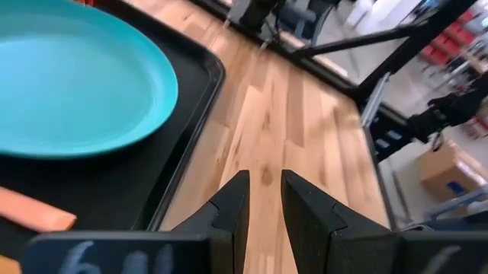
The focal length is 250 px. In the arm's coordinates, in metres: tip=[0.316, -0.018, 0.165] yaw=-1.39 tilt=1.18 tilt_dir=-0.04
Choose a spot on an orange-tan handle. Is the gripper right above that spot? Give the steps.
Orange-tan handle: at (38, 216)
Going straight down, the gripper lands: below the image
Offset right in the image ~ -0.114 m
Offset up in the image ~ 0.028 m
Image right, in the arm's axes = (cos(yaw), sin(yaw)) = (cos(-1.39), sin(-1.39)) = (0.180, -0.984)
Image up, in the arm's axes = (-sin(yaw), cos(yaw)) = (0.984, 0.180)
Move = offset right * image right + offset up * image up = -0.114 * (0.180, -0.984) + 0.028 * (0.984, 0.180) = (0.007, 0.117) m
New position = tip + move = (0.316, -0.018) + (0.007, 0.117) = (0.323, 0.099) m
Length of the move = sqrt(0.007**2 + 0.117**2) = 0.117 m
Lined up (within 0.02 m)? 0.117 >= 0.02, so no
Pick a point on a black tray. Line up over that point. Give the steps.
Black tray: at (114, 187)
Going straight down, the gripper lands: below the image
Offset right in the image ~ -0.073 m
Offset up in the image ~ 0.074 m
Image right, in the arm's axes = (cos(yaw), sin(yaw)) = (cos(-1.39), sin(-1.39)) = (0.180, -0.984)
Image up, in the arm's axes = (-sin(yaw), cos(yaw)) = (0.984, 0.180)
Move = offset right * image right + offset up * image up = -0.073 * (0.180, -0.984) + 0.074 * (0.984, 0.180) = (0.060, 0.085) m
New position = tip + move = (0.316, -0.018) + (0.060, 0.085) = (0.376, 0.067) m
Length of the move = sqrt(0.060**2 + 0.085**2) = 0.104 m
Lined up before moving (within 0.02 m)? 0.104 >= 0.02, so no
